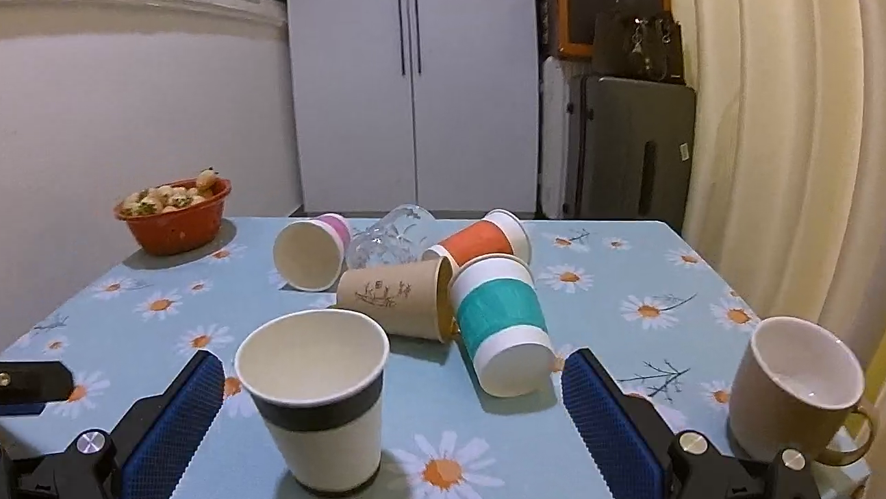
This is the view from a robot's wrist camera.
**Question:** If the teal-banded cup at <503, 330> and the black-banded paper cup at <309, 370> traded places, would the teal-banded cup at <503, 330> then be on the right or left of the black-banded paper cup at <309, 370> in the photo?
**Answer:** Left

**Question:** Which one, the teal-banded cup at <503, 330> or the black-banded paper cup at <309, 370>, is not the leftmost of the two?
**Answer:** The teal-banded cup

